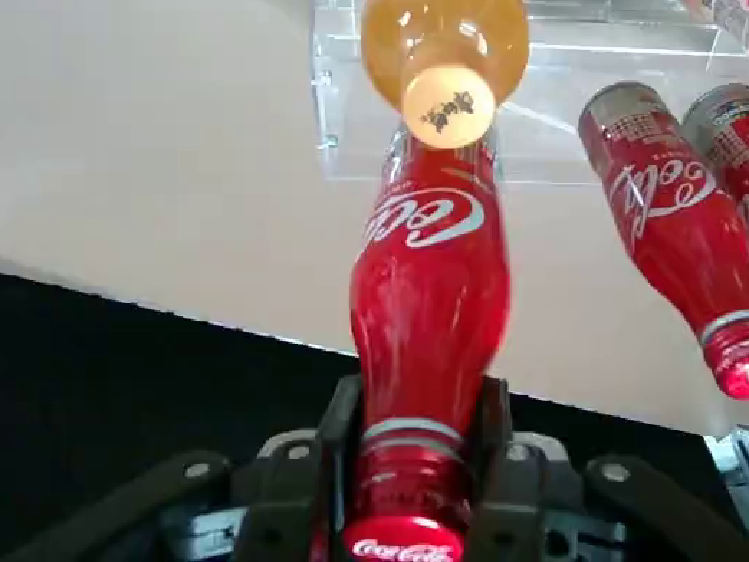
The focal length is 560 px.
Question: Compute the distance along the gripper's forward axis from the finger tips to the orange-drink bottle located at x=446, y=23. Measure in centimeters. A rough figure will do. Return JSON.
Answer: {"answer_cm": 5}

